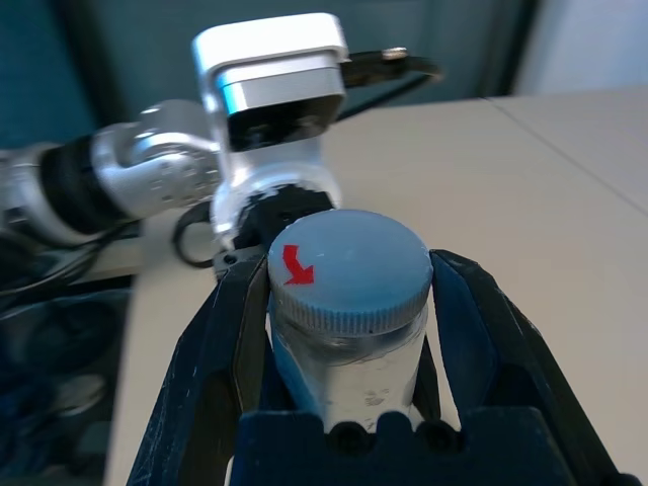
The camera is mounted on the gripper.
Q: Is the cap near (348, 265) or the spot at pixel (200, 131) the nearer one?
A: It's the cap near (348, 265).
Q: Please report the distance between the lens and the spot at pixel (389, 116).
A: 74.4 centimetres, roughly.
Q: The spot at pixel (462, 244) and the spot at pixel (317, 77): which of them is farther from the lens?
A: That's the spot at pixel (462, 244).
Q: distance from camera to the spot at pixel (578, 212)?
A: That's 48.9 centimetres.
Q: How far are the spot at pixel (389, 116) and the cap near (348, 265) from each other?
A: roughly 67.9 centimetres
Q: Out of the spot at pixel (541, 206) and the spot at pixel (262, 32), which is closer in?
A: The spot at pixel (262, 32), by the look of it.
